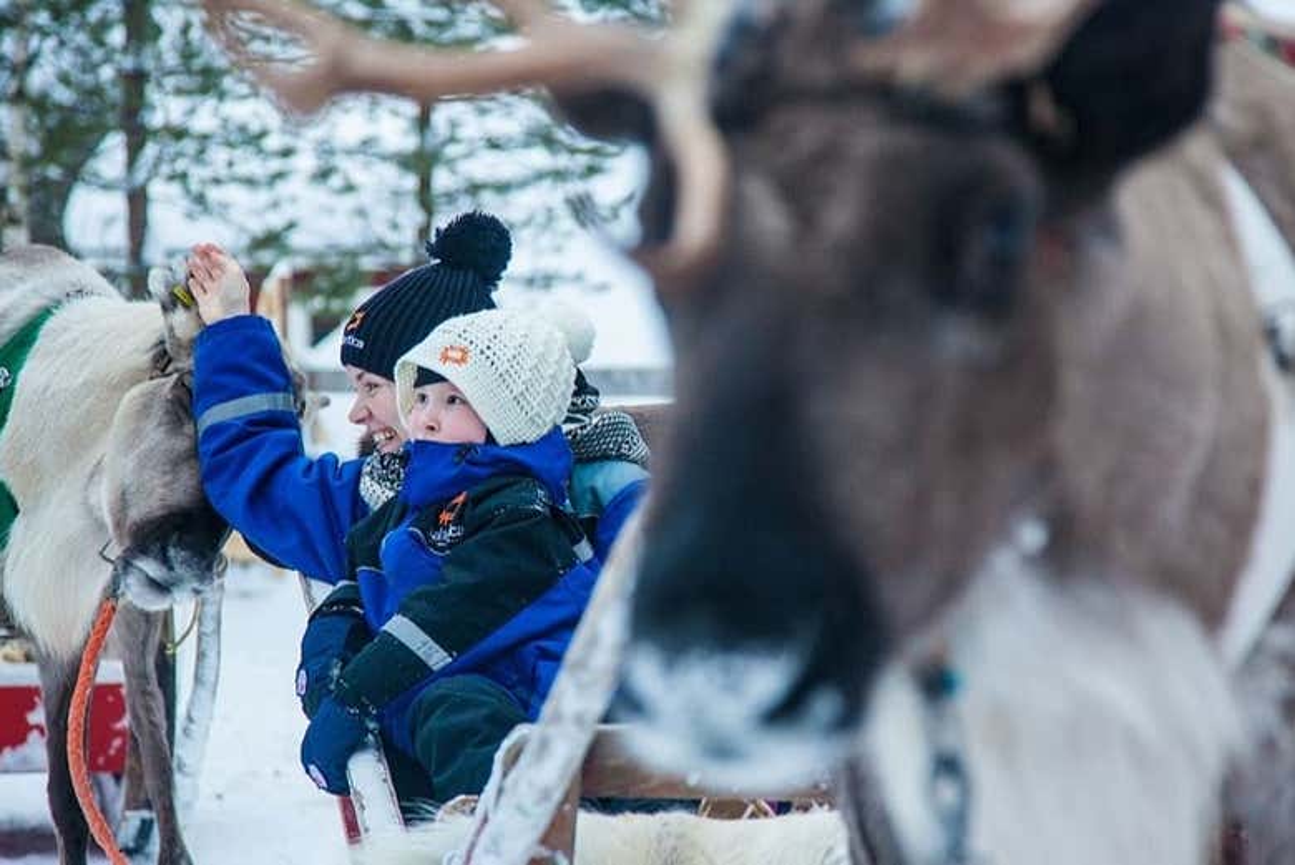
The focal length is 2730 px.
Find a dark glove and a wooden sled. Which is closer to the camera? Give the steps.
Dark glove: at (327, 649), depth ≈ 367.5 cm
Wooden sled: at (651, 784), depth ≈ 299.9 cm
Compare the depths: 299.9 < 367.5
Closer to the camera: wooden sled
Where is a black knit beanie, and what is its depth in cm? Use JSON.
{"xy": [429, 293], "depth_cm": 400.7}
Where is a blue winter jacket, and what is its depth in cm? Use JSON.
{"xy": [309, 485], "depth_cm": 381.2}
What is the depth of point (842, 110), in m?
2.264
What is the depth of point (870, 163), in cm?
224.9
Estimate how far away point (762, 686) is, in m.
2.218
